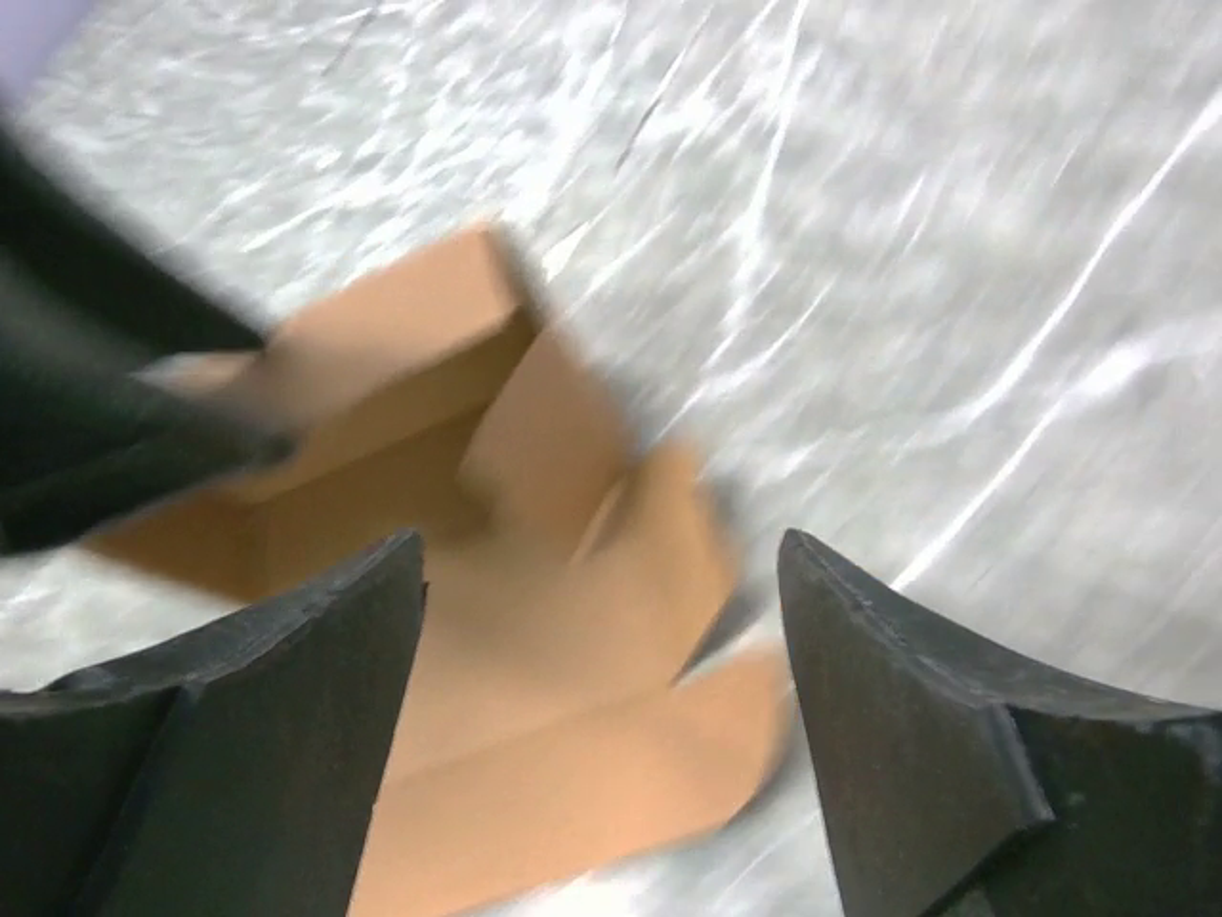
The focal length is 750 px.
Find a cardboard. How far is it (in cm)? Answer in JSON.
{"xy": [447, 415], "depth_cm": 33.7}
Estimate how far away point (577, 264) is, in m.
0.35
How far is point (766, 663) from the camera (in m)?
0.26
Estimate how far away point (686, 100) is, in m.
0.37
